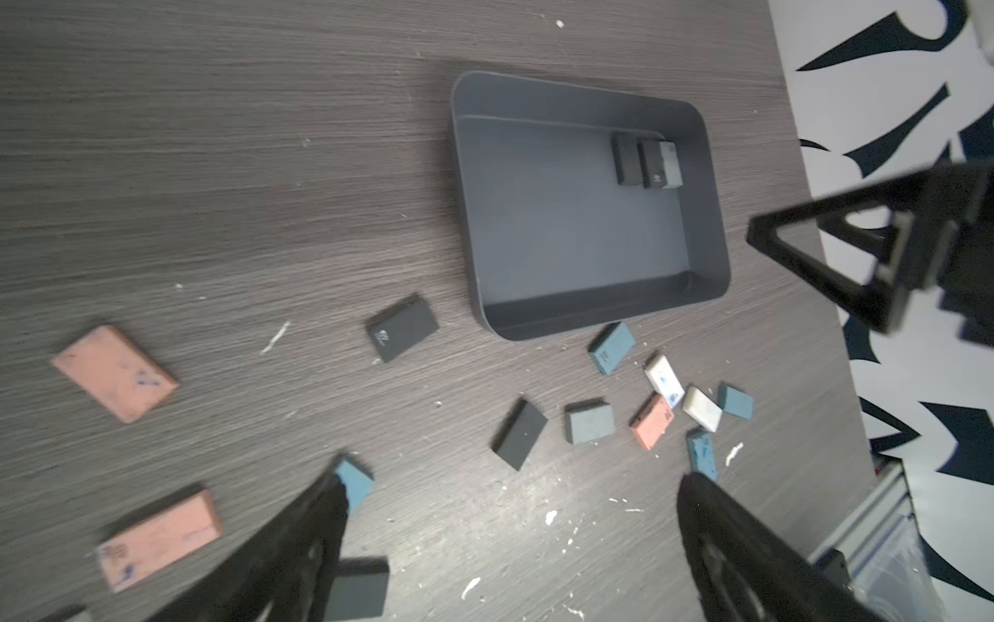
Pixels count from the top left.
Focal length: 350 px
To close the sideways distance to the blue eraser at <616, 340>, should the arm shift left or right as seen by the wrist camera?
right

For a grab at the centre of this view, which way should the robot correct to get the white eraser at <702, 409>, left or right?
right

